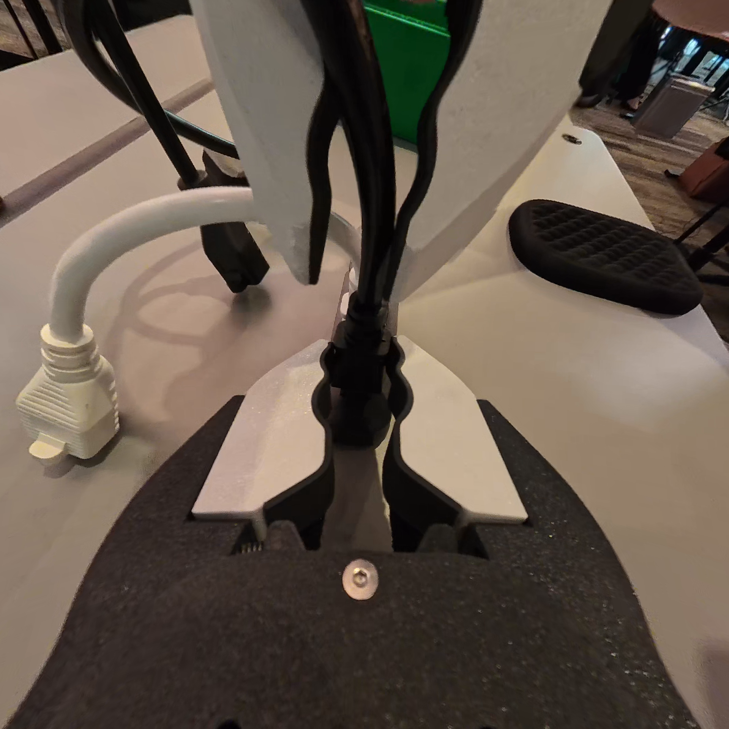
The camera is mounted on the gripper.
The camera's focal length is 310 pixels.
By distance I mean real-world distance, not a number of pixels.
1. How far is the spot at (648, 481) to the spot at (319, 4)? No need to be exact. Don't use digits.
twenty-six centimetres
2. Let me know the depth of the spot at (312, 309). No need to be exact. Don't use digits.
twenty-two centimetres
3. Which is closer: the spot at (711, 197), the spot at (657, 2)?
the spot at (657, 2)
4. What's the depth to the spot at (583, 112)? No need to be exact. Don't use digits.
three hundred nine centimetres
5. For this image, is the spot at (648, 481) less than 8.3 centimetres away from the camera?
no
6. Range to the spot at (319, 4)? No need to be exact. Don't use digits.
five centimetres
7. depth of the spot at (423, 471)
No need to be exact. Don't use digits.
seven centimetres
